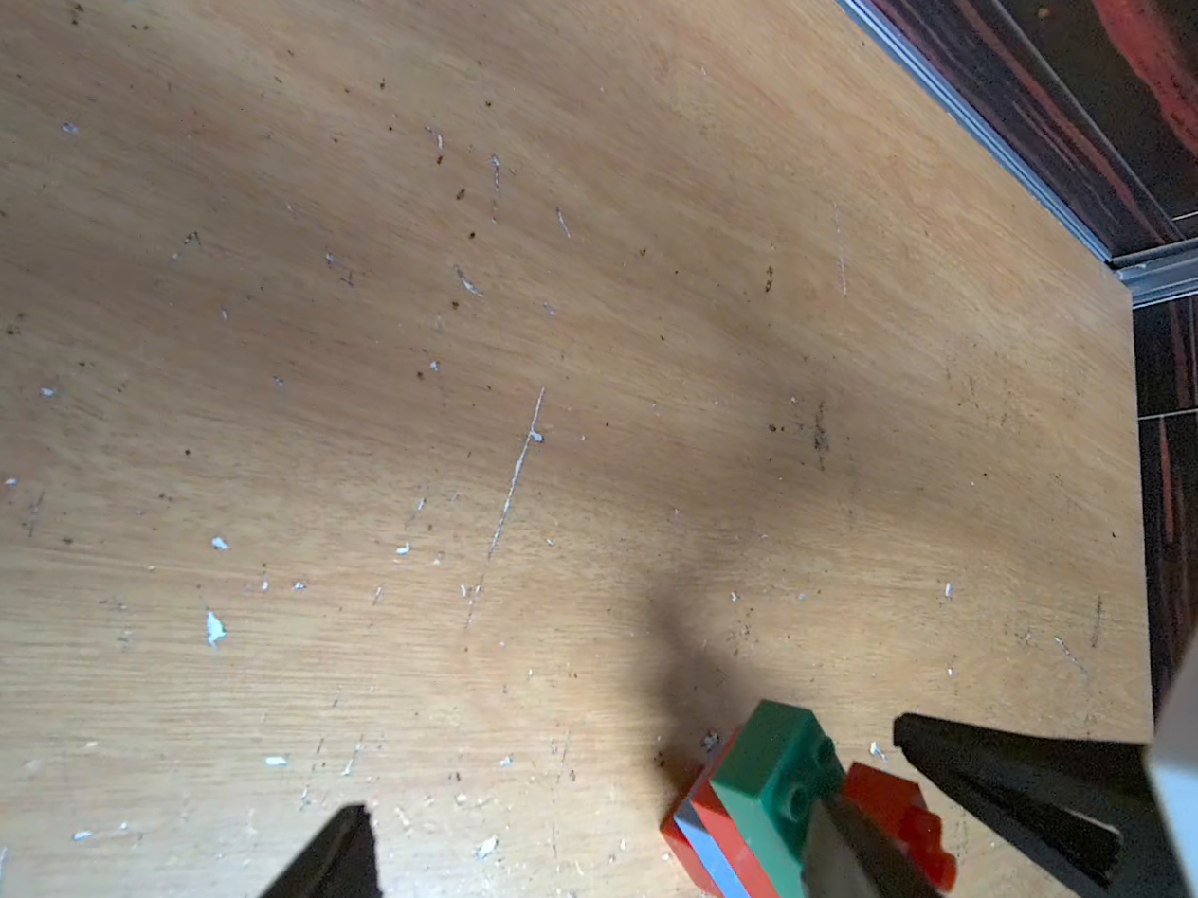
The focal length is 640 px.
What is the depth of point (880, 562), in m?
0.354
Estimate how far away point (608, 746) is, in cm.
24.2
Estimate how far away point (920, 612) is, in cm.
37.4
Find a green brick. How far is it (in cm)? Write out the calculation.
Pixel: (780, 770)
Edge pixels: (747, 843), (840, 785)
Apparent span = sqrt((840 - 747)^2 + (843 - 785)^2) = 110 px
True span ≈ 3.3 cm
Depth = focal length * true span / apparent span = 640 * 3.3 / 110 = 19.2 cm
